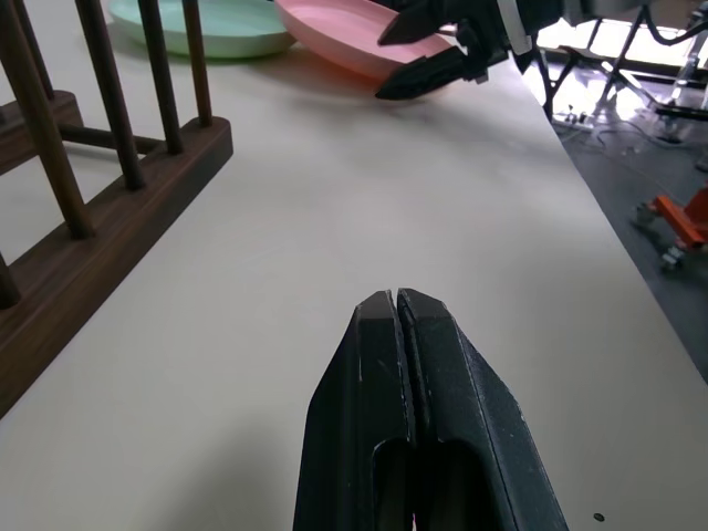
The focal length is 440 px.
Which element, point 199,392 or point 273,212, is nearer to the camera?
point 199,392

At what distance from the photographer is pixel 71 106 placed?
26.7 cm

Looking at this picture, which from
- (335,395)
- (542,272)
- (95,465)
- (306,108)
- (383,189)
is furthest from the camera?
(306,108)

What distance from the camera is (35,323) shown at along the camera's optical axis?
5.35 inches

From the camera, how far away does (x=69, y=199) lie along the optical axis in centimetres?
15.6

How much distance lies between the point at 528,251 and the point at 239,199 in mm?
151

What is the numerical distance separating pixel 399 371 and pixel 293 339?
0.098 meters

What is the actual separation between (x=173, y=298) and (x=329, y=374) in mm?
118

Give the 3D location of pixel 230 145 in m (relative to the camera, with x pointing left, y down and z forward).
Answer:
(0.074, -0.074, 0.264)

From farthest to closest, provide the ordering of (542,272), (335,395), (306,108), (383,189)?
(306,108), (383,189), (542,272), (335,395)

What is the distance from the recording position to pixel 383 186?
0.840 feet

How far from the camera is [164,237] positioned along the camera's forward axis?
0.654 feet

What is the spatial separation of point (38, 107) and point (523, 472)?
16.4cm

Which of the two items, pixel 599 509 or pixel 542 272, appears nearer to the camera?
pixel 599 509

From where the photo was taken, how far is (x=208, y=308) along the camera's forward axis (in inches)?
6.64

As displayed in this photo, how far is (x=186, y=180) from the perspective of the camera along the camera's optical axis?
0.218 meters

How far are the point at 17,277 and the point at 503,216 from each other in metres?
0.226

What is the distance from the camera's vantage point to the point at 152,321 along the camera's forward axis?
160 millimetres

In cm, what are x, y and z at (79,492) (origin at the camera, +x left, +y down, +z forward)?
(7.2, 5.9, 11.3)

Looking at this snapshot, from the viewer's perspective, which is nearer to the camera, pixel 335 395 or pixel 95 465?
pixel 335 395

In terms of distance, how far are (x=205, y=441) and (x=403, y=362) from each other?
84 millimetres

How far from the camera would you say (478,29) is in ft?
1.004

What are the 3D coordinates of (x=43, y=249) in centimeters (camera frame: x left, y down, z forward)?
(11.6, -0.7, 16.2)
